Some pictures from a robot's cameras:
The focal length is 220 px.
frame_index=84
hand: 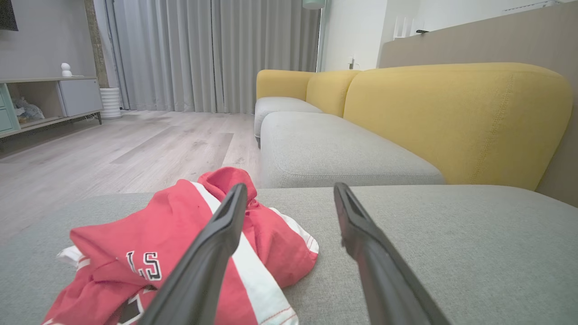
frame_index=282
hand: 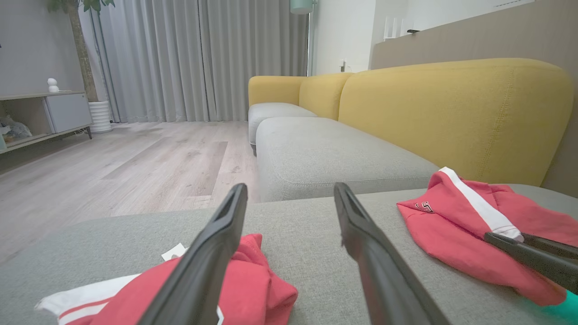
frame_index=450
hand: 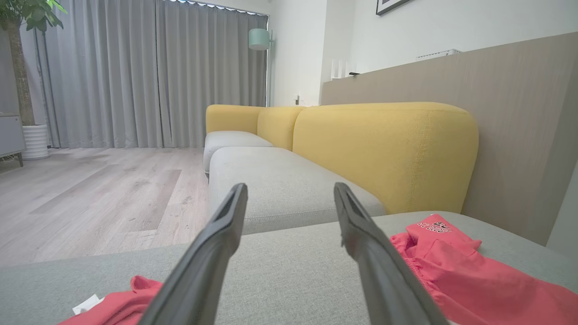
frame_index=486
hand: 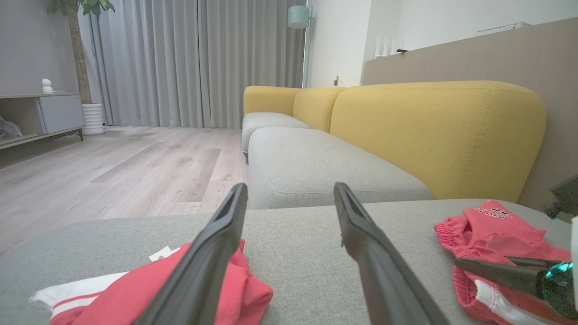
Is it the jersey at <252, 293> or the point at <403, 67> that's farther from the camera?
the point at <403, 67>
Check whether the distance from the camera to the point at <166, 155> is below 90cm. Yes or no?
no
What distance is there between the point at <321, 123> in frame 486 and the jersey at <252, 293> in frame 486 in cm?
166cm
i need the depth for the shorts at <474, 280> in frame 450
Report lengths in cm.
24cm
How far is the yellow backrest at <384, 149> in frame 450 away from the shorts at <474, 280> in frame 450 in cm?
62cm
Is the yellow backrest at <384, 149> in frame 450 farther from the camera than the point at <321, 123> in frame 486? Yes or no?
no
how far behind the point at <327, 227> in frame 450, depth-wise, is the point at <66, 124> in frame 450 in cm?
228cm
